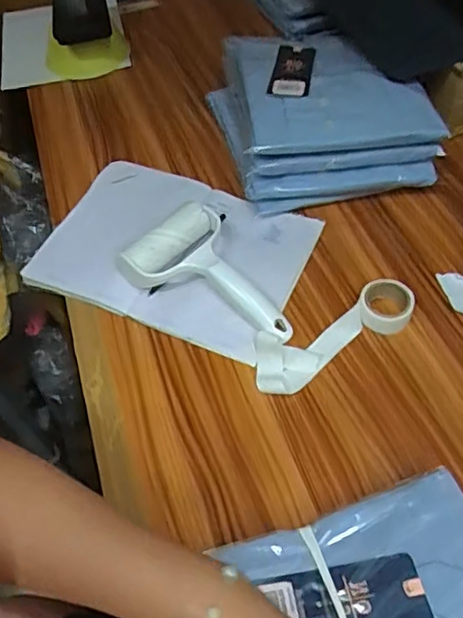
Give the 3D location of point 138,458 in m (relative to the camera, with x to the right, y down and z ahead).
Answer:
(-0.081, 0.130, 0.508)

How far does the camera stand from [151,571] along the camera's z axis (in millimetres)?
317

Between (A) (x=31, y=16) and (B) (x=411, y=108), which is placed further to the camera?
(A) (x=31, y=16)

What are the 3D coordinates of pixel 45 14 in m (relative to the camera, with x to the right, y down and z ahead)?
(-0.341, -0.538, 1.012)

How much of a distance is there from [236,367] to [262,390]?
34 millimetres

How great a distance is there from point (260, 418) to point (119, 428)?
0.423 ft

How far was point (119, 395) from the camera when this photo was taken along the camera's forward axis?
1.791 ft

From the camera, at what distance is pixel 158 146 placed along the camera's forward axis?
104.6 centimetres

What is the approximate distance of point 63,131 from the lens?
97.5cm

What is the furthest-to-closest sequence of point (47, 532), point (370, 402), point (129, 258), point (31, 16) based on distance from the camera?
point (31, 16)
point (129, 258)
point (370, 402)
point (47, 532)

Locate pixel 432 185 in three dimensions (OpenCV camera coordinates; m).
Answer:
(0.236, -0.145, 0.679)

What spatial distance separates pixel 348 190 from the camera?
654mm

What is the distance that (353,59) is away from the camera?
0.71m

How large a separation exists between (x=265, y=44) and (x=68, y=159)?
0.46m

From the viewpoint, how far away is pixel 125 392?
0.55m

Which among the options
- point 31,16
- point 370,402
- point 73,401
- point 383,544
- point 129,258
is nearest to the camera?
point 383,544

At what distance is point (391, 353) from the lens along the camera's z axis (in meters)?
0.56

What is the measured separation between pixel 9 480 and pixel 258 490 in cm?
22.5

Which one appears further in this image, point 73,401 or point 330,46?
point 73,401

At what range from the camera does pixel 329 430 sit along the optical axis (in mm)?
515

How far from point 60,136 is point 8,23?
257 millimetres

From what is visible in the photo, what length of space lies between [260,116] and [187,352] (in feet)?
0.87

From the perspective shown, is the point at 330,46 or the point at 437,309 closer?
the point at 437,309
